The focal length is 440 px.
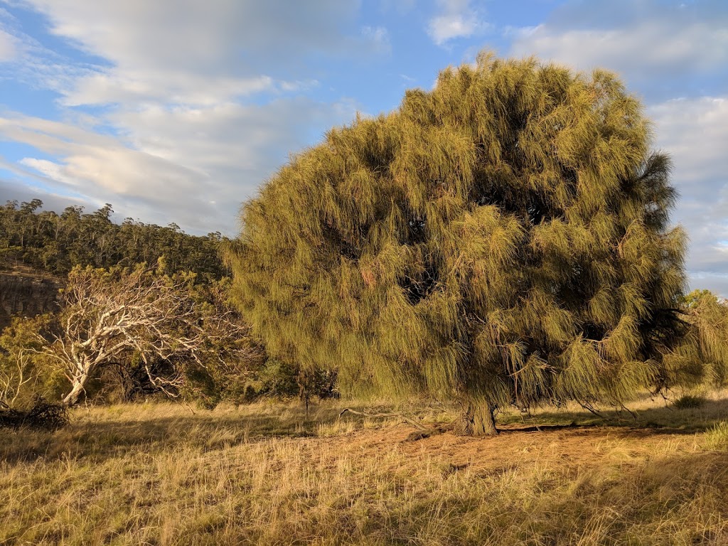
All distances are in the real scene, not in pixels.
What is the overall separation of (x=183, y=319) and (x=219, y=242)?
4.99 metres

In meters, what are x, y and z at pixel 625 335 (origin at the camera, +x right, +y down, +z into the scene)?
(3.56, 0.85, 6.03)

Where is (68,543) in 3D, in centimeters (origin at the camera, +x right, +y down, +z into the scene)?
(-212, 194, 319)

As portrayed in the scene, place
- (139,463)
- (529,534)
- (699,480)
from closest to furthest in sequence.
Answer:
(529,534) < (699,480) < (139,463)

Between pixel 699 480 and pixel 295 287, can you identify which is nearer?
pixel 699 480

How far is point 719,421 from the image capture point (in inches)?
351

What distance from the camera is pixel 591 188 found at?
22.2ft

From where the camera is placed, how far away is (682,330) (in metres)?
7.22

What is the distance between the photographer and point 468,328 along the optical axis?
6449 millimetres

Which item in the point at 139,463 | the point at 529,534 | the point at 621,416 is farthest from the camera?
the point at 621,416

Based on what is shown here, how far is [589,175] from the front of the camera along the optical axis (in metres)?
6.77

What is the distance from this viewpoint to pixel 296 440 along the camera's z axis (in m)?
8.27

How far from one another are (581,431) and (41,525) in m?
8.63

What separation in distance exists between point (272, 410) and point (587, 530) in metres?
11.9

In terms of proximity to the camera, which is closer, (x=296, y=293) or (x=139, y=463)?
(x=139, y=463)

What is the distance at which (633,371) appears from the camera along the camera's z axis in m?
6.12

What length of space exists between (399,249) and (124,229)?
195ft

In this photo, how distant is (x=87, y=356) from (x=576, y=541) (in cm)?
1300

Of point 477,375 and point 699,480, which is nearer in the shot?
point 699,480

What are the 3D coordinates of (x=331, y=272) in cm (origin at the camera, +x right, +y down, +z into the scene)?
(-51, -1, 703)

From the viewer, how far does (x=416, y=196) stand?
22.5ft

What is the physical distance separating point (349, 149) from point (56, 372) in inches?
450

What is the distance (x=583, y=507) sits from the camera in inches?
151
